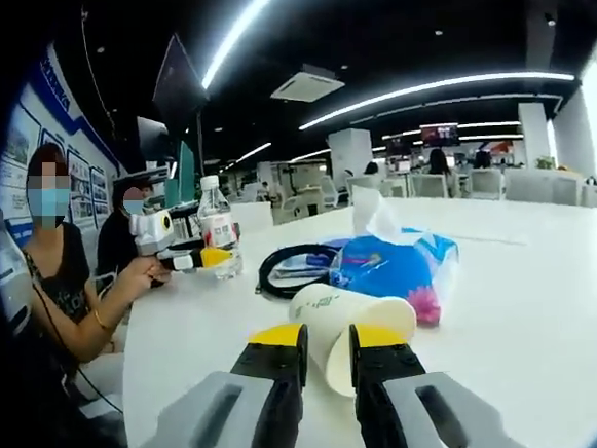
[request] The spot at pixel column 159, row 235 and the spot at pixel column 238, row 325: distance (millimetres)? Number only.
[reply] 223
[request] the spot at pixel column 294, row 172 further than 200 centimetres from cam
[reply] Yep
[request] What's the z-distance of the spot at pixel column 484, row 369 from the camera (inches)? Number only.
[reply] 3.5
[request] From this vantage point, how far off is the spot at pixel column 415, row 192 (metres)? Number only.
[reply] 2.347
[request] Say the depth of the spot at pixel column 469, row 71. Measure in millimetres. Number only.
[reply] 2151
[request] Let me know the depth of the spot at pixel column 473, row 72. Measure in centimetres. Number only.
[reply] 212.5
